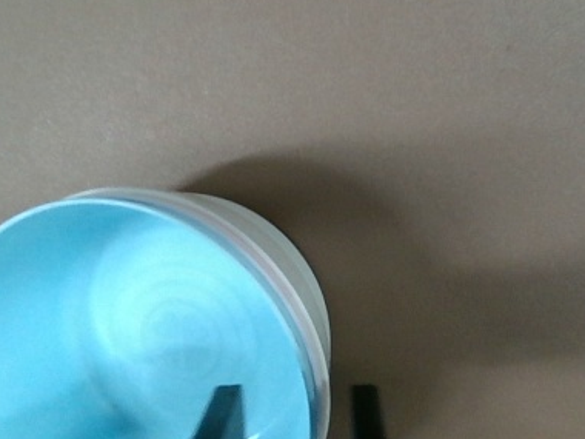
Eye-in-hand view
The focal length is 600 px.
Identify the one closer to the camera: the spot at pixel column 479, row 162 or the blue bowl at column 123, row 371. Looks like the spot at pixel column 479, row 162.
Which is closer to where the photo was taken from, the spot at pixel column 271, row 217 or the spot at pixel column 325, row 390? The spot at pixel column 325, row 390 sits closer.
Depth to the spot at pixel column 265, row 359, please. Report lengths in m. Its depth is about 0.199m.
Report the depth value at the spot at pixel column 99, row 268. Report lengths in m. That's 0.206m.
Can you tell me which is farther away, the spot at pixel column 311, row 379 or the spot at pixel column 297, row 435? The spot at pixel column 297, row 435 is further.
